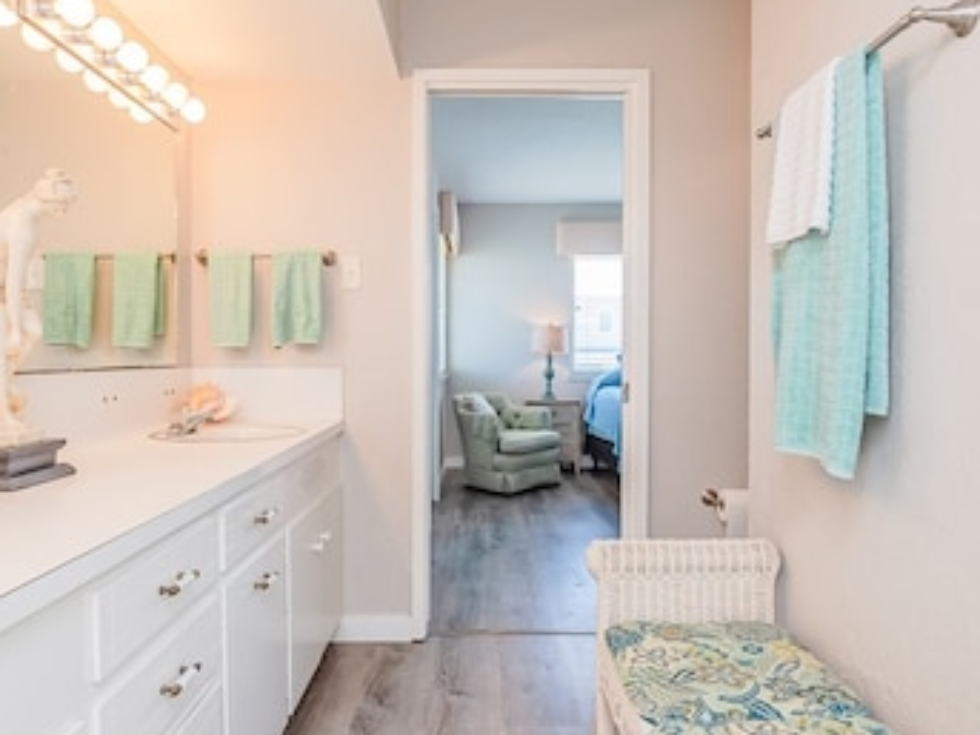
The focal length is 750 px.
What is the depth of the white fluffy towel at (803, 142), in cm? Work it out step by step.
Opposite edges: (840, 60), (771, 246)
Actual size ≈ 35.3 cm
Apparent size = sqrt((840 - 771)^2 + (246 - 60)^2) = 198 px
Distance from the camera = focal length * actual size / apparent size = 750 * 35.3 / 198 = 133.7 cm
